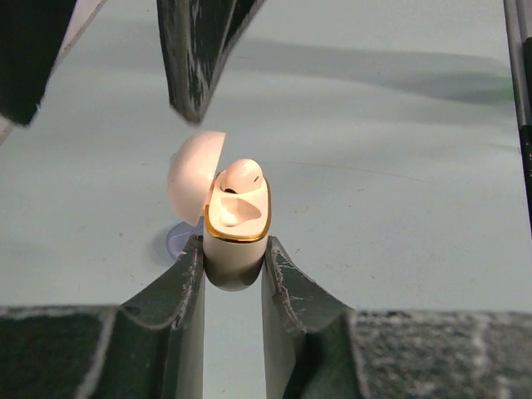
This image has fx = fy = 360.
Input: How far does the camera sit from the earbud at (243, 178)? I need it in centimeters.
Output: 11.4 cm
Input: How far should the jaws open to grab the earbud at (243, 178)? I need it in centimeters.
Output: 1.3 cm
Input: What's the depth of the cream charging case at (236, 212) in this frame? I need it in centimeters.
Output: 11.5 cm
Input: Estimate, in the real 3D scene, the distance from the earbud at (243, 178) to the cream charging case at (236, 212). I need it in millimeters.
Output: 11 mm
